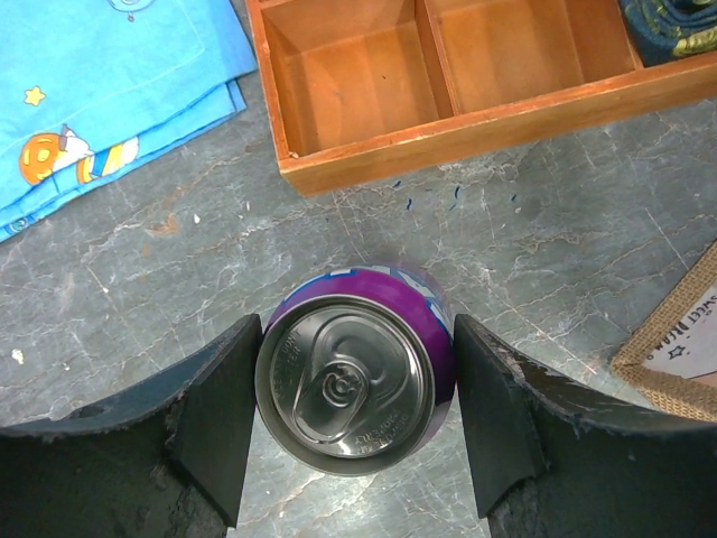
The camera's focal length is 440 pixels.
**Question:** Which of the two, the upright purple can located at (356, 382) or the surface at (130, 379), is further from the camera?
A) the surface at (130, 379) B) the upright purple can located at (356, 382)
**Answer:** A

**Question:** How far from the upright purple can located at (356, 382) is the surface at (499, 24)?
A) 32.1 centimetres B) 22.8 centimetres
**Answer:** B

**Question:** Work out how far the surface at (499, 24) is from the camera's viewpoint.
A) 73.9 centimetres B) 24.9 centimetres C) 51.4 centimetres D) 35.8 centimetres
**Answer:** B

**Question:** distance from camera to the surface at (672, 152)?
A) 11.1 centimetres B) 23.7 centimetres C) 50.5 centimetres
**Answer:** B

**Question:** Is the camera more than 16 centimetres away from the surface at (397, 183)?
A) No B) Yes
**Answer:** B

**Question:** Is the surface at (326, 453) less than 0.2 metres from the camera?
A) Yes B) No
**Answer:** A

